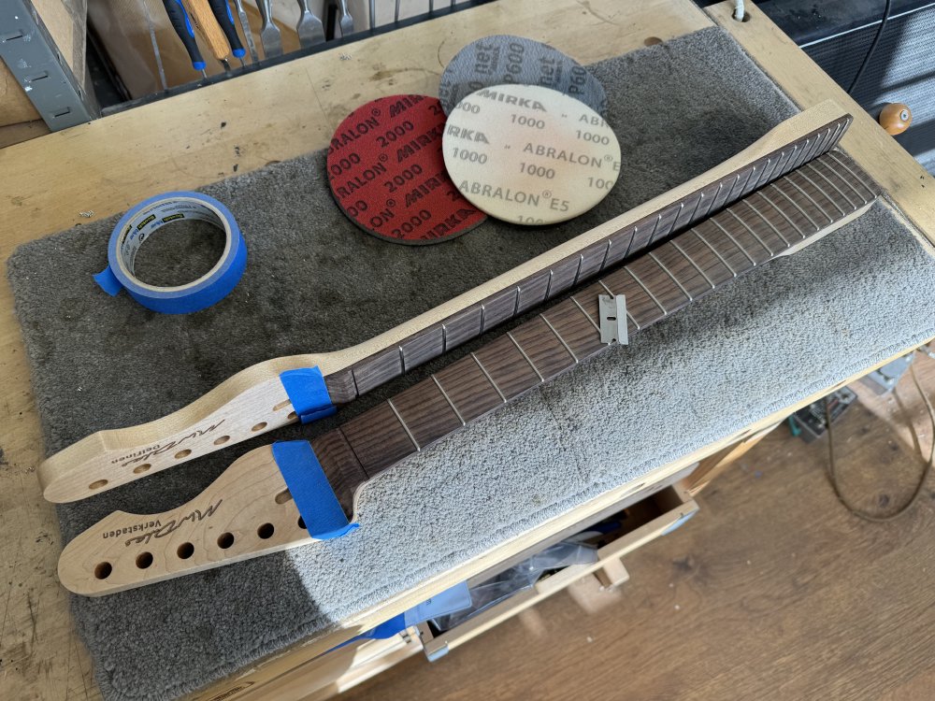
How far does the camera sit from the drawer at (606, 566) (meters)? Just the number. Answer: 1.115
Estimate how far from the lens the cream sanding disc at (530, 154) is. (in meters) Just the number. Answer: 0.805
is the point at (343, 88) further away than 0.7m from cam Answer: Yes
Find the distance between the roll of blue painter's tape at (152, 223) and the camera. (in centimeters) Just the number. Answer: 77.1
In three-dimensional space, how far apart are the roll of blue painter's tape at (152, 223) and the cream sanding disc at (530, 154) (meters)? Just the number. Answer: 0.307
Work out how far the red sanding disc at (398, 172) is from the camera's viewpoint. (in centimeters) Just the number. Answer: 80.9
